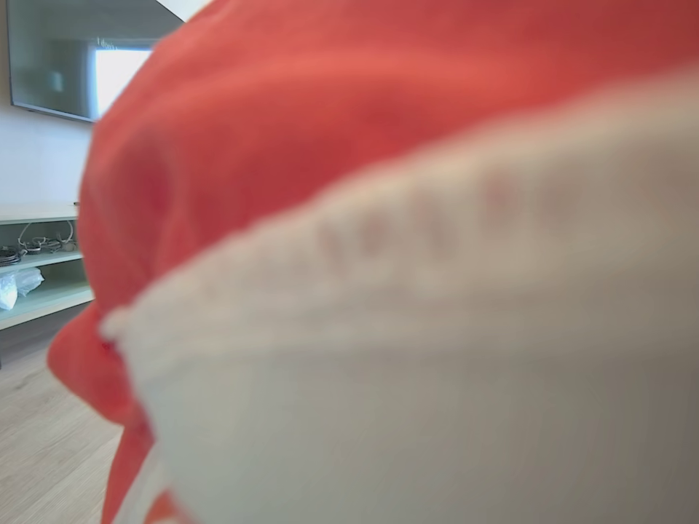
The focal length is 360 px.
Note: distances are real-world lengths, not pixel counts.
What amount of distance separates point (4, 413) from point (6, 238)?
0.64m

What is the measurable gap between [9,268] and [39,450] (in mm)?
625

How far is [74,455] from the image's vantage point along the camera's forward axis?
2.550 feet

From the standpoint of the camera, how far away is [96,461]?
2.533ft

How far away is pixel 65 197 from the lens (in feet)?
5.15

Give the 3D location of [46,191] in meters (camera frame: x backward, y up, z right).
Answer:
(-1.473, 0.316, -1.341)

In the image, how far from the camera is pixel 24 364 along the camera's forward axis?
111.0 cm

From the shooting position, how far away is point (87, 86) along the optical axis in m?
1.56

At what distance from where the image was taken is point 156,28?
193.5 centimetres

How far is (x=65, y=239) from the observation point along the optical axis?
1.34 m

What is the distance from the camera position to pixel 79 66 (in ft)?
4.93

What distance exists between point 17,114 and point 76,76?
318 millimetres

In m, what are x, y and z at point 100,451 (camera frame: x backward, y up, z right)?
(-0.799, -0.452, -0.591)

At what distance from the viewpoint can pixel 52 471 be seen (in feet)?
2.38

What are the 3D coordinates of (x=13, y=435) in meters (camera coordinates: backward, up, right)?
(-0.806, -0.433, -0.834)
